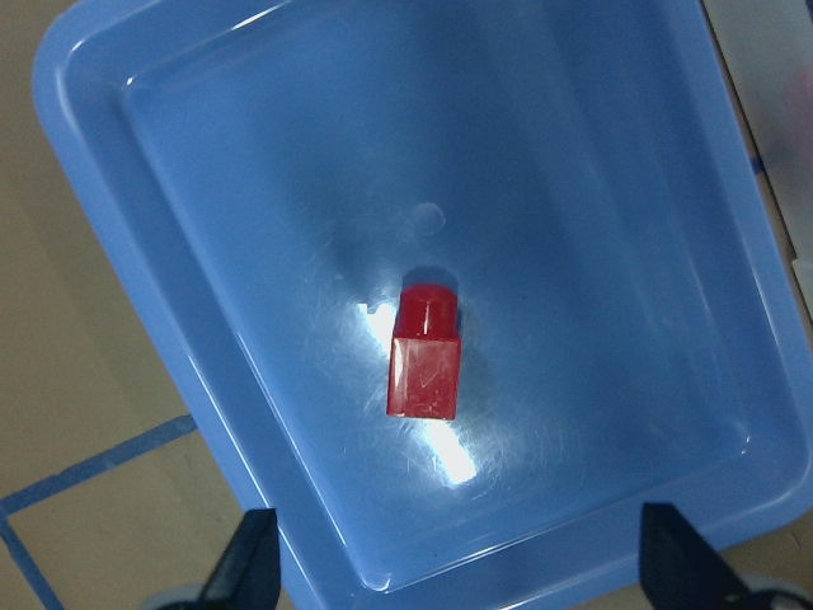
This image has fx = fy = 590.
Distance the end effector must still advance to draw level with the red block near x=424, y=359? About 0.099m along the axis.
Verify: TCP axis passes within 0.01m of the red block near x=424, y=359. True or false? false
